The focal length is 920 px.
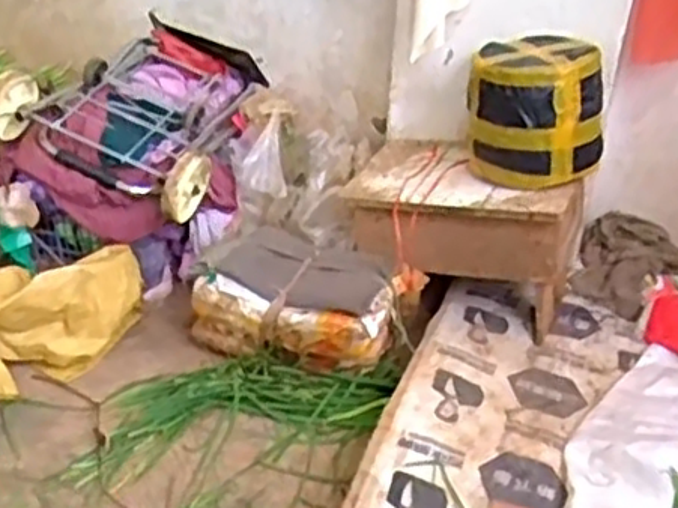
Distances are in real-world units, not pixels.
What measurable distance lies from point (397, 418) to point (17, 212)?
844 millimetres

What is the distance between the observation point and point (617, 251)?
2.042 meters

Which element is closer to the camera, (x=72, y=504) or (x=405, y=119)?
(x=72, y=504)

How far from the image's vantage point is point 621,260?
6.651 ft

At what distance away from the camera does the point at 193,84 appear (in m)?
2.085

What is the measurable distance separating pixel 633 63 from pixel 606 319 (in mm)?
529

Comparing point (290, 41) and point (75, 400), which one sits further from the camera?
point (290, 41)

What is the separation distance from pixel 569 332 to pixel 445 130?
0.502 meters

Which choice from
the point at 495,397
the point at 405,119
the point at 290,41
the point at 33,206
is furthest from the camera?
the point at 290,41

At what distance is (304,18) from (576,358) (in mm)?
1024

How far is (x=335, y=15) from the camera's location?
216.9 cm

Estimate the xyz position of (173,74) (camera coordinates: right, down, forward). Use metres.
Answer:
(-0.379, -0.412, 2.086)

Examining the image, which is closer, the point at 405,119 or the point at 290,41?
the point at 405,119

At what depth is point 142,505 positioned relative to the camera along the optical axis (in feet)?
4.577

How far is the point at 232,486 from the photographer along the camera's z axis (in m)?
1.466

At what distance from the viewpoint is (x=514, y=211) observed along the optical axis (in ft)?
5.437

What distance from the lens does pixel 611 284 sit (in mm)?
1997

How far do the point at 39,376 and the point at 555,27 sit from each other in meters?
1.199

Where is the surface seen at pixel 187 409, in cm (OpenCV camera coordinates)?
(-27.0, 27.7, 162.0)

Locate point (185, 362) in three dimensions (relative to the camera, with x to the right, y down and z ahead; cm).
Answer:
(-29.8, 21.2, 177.2)

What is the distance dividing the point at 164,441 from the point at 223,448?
10.0 cm

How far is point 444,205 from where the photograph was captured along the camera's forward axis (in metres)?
1.691

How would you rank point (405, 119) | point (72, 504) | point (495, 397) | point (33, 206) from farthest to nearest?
point (405, 119) → point (33, 206) → point (495, 397) → point (72, 504)
